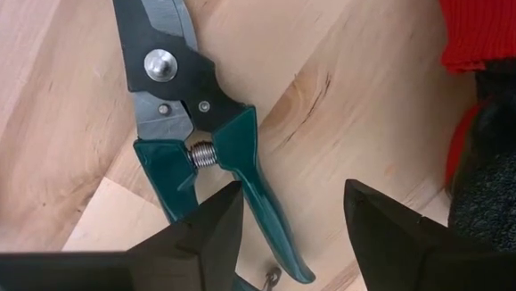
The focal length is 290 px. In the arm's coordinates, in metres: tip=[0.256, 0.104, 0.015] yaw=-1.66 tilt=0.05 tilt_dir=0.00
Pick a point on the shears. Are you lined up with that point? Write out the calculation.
Shears: at (219, 112)
Where the gripper would land: (291, 165)
Gap right in the image ≈ -0.031 m
Gap up in the image ≈ 0.027 m
Image right, in the arm's axes = (cos(yaw), sin(yaw)) = (cos(-1.66), sin(-1.66)) = (-0.089, -0.996)
Image up, in the arm's axes = (-sin(yaw), cos(yaw)) = (0.996, -0.089)
Move = gap right * image right + gap up * image up = -0.031 * (-0.089, -0.996) + 0.027 * (0.996, -0.089) = (0.030, 0.028) m
Goal = tip + move = (0.256, 0.104) + (0.030, 0.028) = (0.286, 0.132) m
Distance to move = sqrt(0.030^2 + 0.028^2) = 0.041 m
Lined up (within 0.02 m)? 0.041 >= 0.02, so no
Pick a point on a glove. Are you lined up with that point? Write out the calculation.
Glove: at (503, 96)
Where the gripper would land: (291, 165)
Gap right in the image ≈ 0.060 m
Gap up in the image ≈ 0.038 m
Image right, in the arm's axes = (cos(yaw), sin(yaw)) = (cos(-1.66), sin(-1.66)) = (-0.089, -0.996)
Image up, in the arm's axes = (-sin(yaw), cos(yaw)) = (0.996, -0.089)
Move = gap right * image right + gap up * image up = 0.060 * (-0.089, -0.996) + 0.038 * (0.996, -0.089) = (0.033, -0.063) m
Goal = tip + move = (0.256, 0.104) + (0.033, -0.063) = (0.289, 0.041) m
Distance to move = sqrt(0.033^2 + (-0.063)^2) = 0.071 m
Lined up (within 0.02 m)? 0.071 >= 0.02, so no
